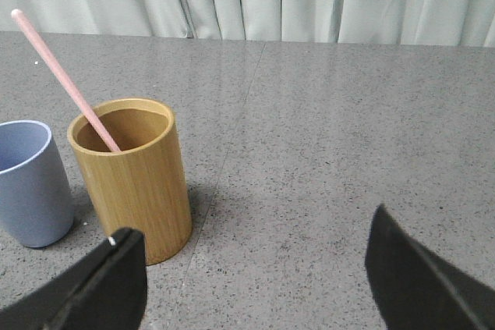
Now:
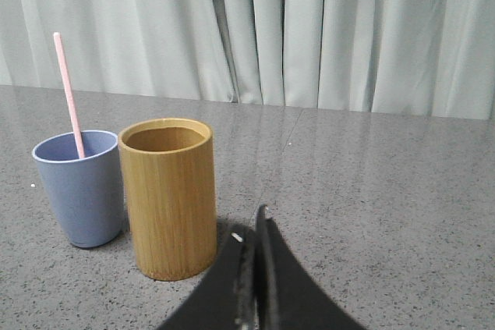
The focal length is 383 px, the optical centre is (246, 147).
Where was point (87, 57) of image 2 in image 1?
out of view
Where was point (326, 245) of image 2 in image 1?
[290, 221]
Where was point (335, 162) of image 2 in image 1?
[300, 114]
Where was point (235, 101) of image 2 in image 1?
[191, 37]
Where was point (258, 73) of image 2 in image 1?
[213, 4]
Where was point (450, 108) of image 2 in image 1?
[420, 34]
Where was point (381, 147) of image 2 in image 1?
[347, 89]
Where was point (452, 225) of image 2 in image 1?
[416, 184]
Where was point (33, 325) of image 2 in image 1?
out of view
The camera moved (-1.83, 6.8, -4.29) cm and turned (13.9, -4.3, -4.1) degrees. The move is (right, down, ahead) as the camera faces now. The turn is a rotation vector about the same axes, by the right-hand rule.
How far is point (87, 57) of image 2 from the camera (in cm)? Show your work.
Same point in image 1: out of view, so can't triangulate
Depth by eye ~ 91.9 cm
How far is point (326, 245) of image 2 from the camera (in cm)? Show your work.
Same point in image 1: (290, 221)
Lens distortion: small
Corrected for the turn = (290, 221) rotated by (-13.9, 4.3, 4.1) degrees = (315, 330)
Shift in y = 330 - 245 = 85 px
Pixels from centre = 330 - 147 = 183 px
Depth = (focal length * move down - pixels from centre * move ahead) / shift = (383 * 6.8 - 183 * (-4.29)) / 85 = (2604.4 - (-785.07)) / 85 = 3389.47 / 85 = 39.9 cm
